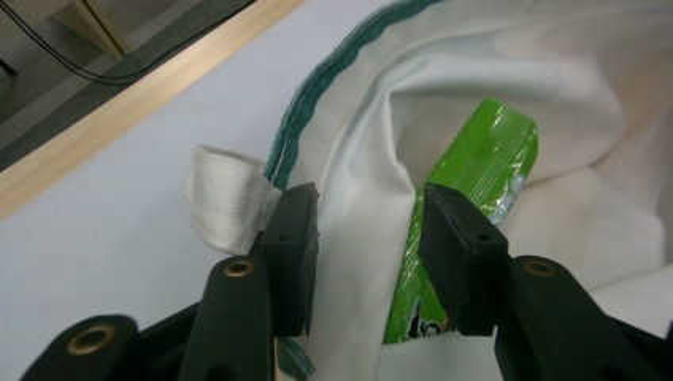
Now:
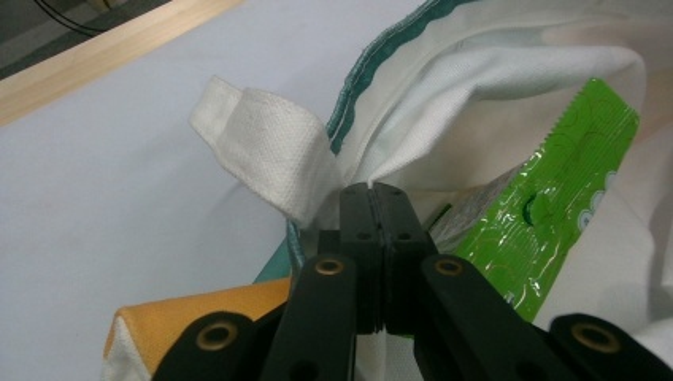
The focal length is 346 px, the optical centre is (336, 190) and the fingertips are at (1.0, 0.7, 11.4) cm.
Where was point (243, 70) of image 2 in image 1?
[242, 115]
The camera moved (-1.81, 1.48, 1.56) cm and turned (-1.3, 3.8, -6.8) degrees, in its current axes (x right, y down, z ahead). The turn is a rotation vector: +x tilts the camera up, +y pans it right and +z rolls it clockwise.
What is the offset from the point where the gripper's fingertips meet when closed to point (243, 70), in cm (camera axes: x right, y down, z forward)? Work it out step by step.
In image 1: (242, 115)
Lens distortion: small
Corrected for the turn = (242, 115) rotated by (1.3, -3.8, 6.8) degrees = (227, 93)
Disparity in y = 93 − 70 = 23 px
Pixels from centre = 93 − 190 = -97 px
Depth = (focal length × move down − pixels from centre × move ahead) / disparity = (346 × 1.48 − (-97) × 1.56) / 23 = (512.08 − (-151.32)) / 23 = 663.4 / 23 = 28.8 cm
Right of the camera = (x − centre x) × depth / focal length = (243 − 336) × 28.8 / 346 = -7.7 cm
Down from the camera = (y − centre y) × depth / focal length = (70 − 190) × 28.8 / 346 = -10.0 cm
Offset = (right, down, depth) − fingertips = (-7.7, -10.0, 28.8) − (1.0, 0.7, 11.4) = (-8.7, -10.7, 17.4) cm
Would the fingertips close on that exact spot? no
